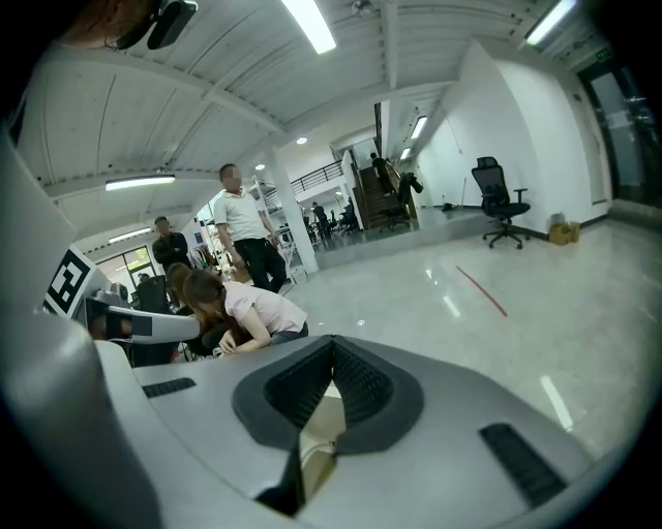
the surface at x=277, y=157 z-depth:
250.3 cm
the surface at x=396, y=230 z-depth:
284.7 cm
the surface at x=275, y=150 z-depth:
246.6 cm
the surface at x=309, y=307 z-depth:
169.9 cm
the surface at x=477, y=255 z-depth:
142.4 cm
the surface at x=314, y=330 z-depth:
126.3 cm
